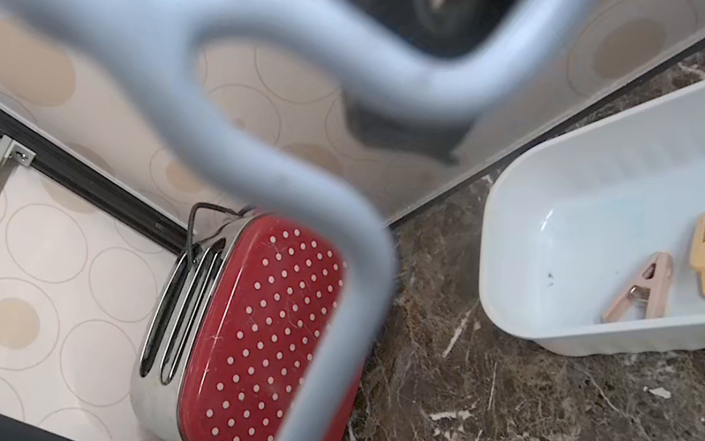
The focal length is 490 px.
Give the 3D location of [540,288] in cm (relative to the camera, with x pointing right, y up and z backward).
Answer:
(15.3, -5.7, -45.6)

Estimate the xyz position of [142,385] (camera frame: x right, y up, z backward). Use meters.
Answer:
(-0.219, -0.162, -0.467)

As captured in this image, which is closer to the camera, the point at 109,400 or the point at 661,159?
the point at 661,159

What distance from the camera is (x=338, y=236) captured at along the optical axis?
0.07 metres

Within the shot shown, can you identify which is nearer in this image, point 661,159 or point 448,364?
point 661,159

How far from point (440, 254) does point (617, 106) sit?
0.636 ft

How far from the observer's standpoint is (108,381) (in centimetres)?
54.7

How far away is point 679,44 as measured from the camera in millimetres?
564

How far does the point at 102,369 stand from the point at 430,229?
1.399 feet

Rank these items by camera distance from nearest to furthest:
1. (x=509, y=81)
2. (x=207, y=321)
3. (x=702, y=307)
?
(x=509, y=81)
(x=702, y=307)
(x=207, y=321)

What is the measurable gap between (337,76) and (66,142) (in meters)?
0.67

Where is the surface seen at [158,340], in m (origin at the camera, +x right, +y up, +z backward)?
(-0.210, -0.122, -0.492)

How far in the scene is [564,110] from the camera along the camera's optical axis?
61.0cm

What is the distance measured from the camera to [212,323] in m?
0.43

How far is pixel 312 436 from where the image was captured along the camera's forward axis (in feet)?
0.24

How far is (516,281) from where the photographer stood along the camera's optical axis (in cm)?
44.3

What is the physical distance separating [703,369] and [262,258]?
0.33 metres

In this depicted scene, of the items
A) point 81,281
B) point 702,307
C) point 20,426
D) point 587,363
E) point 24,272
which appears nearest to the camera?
point 20,426

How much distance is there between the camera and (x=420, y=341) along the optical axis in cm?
51.8

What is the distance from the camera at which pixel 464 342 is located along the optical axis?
485 millimetres

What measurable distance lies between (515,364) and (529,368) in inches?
0.48

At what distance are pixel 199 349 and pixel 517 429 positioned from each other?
0.27 m

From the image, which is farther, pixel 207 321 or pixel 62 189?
pixel 62 189
